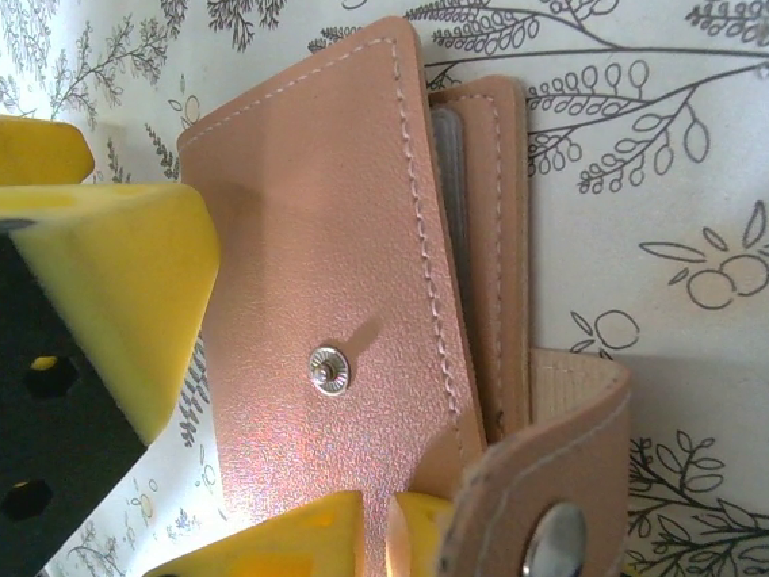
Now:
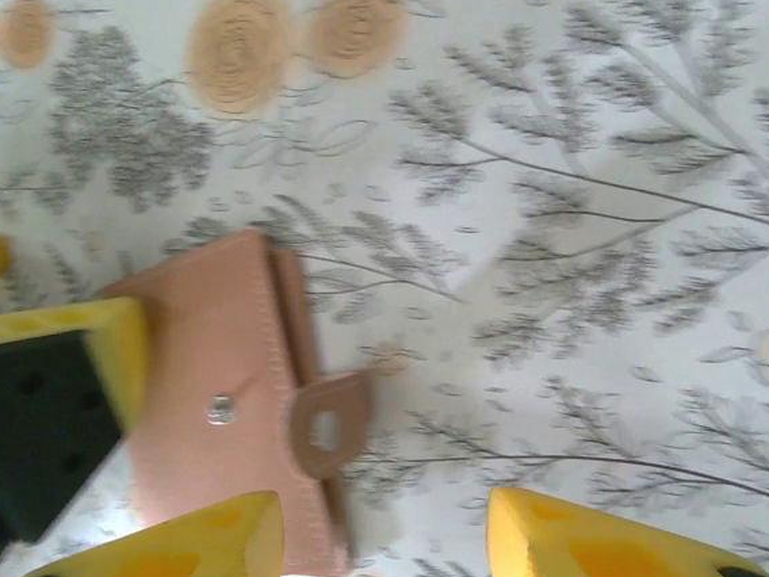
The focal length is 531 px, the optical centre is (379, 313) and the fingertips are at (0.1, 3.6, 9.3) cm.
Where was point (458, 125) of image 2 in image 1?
out of view
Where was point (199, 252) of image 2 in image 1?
[296, 72]
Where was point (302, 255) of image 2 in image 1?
[517, 54]
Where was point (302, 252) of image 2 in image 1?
[517, 47]
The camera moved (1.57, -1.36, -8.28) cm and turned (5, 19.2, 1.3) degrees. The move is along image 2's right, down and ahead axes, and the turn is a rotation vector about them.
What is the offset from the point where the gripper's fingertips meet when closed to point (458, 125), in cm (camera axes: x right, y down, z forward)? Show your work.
Match in image 1: out of view, so can't triangulate
Depth: about 14.4 cm
Right of the camera = (x - centre x) * depth / focal length = (458 - 379) * 14.4 / 531 = 2.1 cm
Down from the camera = (y - centre y) * depth / focal length = (125 - 313) * 14.4 / 531 = -5.1 cm
Offset = (right, down, depth) - fingertips = (2.1, -5.1, 14.4) - (0.1, 3.6, 9.3) = (2.0, -8.7, 5.1) cm
If I closed now, would that point be between the fingertips? no
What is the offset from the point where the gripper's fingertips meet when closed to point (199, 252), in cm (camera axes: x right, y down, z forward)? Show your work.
Match in image 1: (296, 72)
Lens distortion: small
Corrected for the turn = (296, 72) rotated by (-5, -19.2, -1.3) degrees = (97, 106)
Shift in y = 106 - 252 = -146 px
Pixels from centre = 106 - 313 = -207 px
Depth = (focal length * move down - pixels from centre * move ahead) / shift = (531 * (-1.36) - (-207) * (-8.28)) / (-146) = (-722.16 - 1713.96) / (-146) = -2436.12 / (-146) = 16.7 cm
Right of the camera = (x - centre x) * depth / focal length = (199 - 379) * 16.7 / 531 = -5.7 cm
Down from the camera = (y - centre y) * depth / focal length = (252 - 313) * 16.7 / 531 = -1.9 cm
Offset = (right, down, depth) - fingertips = (-5.7, -1.9, 16.7) - (0.1, 3.6, 9.3) = (-5.8, -5.5, 7.4) cm
If I closed now, would that point be between the fingertips? no
